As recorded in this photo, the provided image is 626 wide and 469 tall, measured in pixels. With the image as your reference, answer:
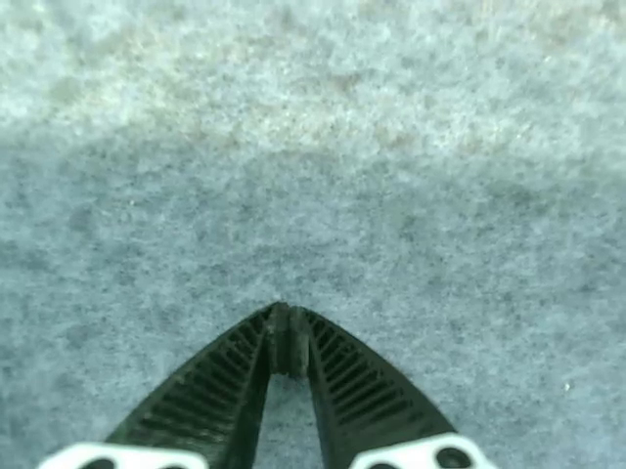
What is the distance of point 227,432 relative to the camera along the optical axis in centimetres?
7.8

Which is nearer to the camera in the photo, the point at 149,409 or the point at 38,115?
the point at 149,409

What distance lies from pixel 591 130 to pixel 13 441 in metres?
0.183

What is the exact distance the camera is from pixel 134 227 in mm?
118

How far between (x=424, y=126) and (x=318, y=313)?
0.057 meters

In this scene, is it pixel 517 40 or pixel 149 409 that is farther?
pixel 517 40

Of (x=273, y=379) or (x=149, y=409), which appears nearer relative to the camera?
(x=149, y=409)

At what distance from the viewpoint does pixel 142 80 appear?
0.369ft

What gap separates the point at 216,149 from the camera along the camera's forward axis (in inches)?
4.53

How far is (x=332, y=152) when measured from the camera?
0.115 m

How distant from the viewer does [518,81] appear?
0.369 ft

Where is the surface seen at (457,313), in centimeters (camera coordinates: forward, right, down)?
(12.2, 3.7, 2.2)

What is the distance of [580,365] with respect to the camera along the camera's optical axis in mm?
124

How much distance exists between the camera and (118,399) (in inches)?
4.96

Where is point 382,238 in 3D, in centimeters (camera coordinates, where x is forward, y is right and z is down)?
(11.9, 1.6, 0.1)

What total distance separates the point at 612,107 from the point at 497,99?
0.030m

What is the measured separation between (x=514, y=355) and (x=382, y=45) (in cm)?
9.1

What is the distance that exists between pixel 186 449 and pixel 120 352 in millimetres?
60

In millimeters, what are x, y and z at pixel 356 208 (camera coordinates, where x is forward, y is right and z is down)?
(117, 8, -7)

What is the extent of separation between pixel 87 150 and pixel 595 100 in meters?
0.131

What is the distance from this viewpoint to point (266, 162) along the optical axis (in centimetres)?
11.6
